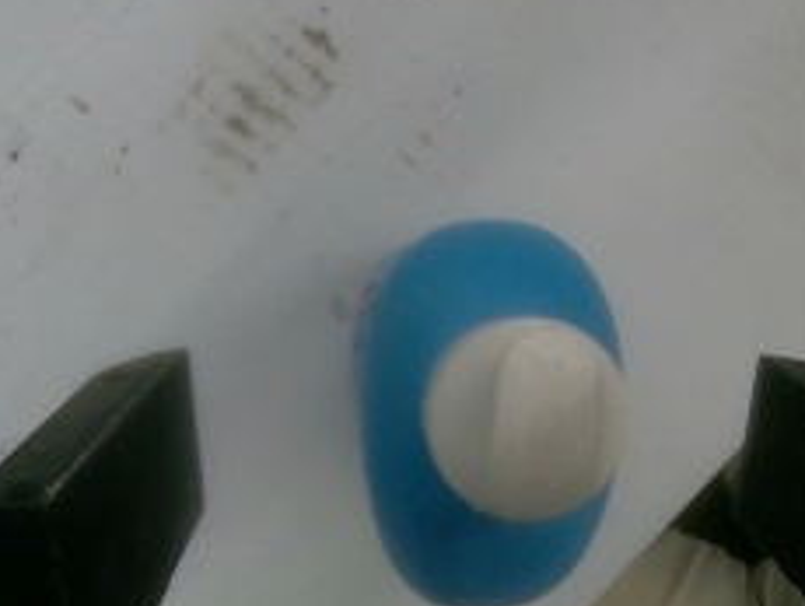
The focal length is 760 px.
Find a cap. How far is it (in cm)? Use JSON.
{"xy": [523, 415], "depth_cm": 11.0}
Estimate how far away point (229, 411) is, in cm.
30.2
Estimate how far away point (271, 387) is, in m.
0.303
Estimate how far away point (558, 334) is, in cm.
11.0
